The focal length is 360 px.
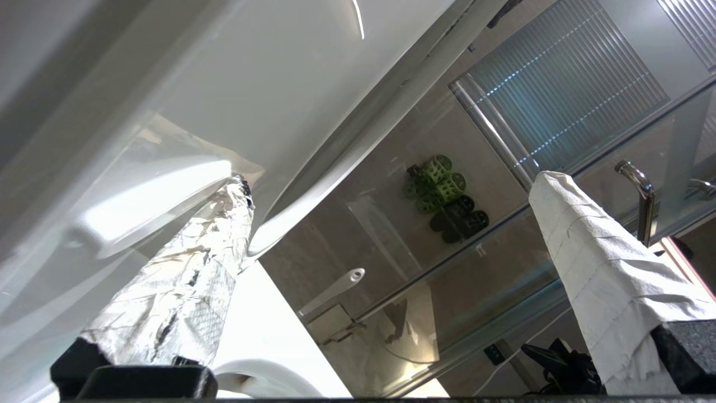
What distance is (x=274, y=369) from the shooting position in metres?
0.395

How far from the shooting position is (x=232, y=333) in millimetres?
365

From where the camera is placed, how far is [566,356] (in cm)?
58.7

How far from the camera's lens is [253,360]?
0.372 metres
